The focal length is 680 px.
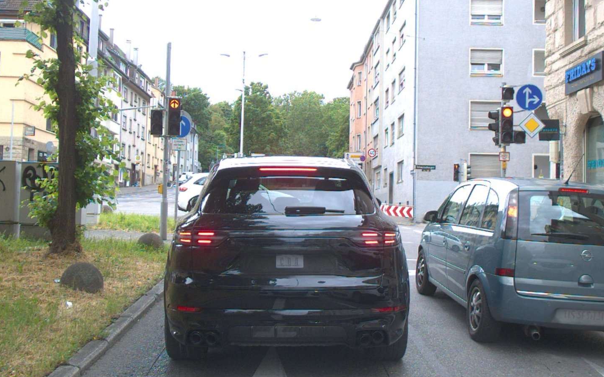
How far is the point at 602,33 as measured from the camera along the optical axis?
1499 centimetres

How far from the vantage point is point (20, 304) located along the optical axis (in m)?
6.88

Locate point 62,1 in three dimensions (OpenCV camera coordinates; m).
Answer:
(-3.38, -2.51, 9.48)

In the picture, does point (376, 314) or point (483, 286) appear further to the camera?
point (483, 286)

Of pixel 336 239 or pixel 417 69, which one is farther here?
pixel 417 69

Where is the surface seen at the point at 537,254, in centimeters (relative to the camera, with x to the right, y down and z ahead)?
(215, 57, 624)

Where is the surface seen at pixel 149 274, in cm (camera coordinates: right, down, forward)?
(-212, 114, 940)

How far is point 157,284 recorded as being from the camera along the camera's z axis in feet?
29.2

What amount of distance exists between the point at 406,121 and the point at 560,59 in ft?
73.8

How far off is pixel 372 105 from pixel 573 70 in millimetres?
38162

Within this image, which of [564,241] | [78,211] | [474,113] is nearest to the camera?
[564,241]

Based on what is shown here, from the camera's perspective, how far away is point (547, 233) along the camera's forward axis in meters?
6.29

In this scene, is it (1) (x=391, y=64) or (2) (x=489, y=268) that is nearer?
(2) (x=489, y=268)

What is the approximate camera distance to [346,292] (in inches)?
194

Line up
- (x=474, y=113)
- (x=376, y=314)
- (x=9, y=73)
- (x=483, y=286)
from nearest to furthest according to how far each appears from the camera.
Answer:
(x=376, y=314) < (x=483, y=286) < (x=474, y=113) < (x=9, y=73)

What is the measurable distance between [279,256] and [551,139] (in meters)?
13.7

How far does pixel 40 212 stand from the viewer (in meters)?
9.96

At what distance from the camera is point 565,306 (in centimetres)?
619

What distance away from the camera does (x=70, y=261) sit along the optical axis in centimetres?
952

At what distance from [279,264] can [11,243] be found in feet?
21.7

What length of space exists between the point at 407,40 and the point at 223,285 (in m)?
36.9

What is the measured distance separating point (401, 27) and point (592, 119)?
2765 centimetres

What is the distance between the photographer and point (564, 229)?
669 cm
